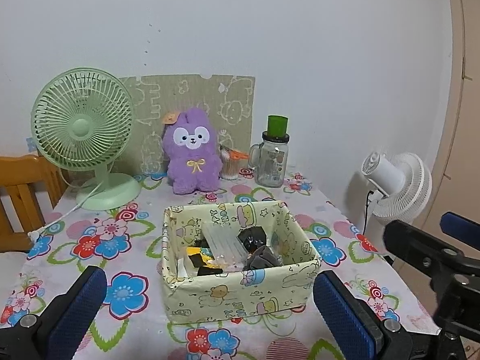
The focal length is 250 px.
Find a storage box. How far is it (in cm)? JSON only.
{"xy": [247, 293], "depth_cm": 27.9}
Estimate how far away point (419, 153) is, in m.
0.898
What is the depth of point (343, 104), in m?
0.722
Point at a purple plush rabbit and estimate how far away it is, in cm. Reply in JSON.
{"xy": [190, 146], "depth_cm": 60.0}
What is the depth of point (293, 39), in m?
0.597
